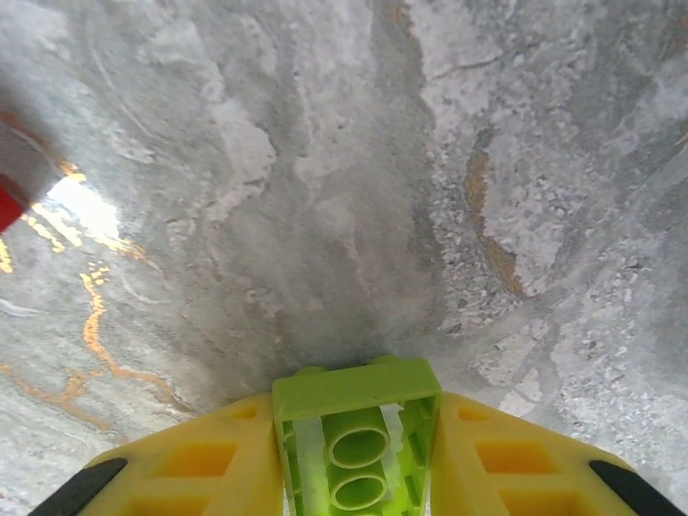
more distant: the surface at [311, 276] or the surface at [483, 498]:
surface at [311, 276]
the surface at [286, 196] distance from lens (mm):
69
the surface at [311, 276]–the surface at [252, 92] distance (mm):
33
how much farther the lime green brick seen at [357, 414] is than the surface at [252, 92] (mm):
21
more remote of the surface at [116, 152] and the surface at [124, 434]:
surface at [124, 434]
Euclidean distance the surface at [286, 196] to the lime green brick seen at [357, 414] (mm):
44
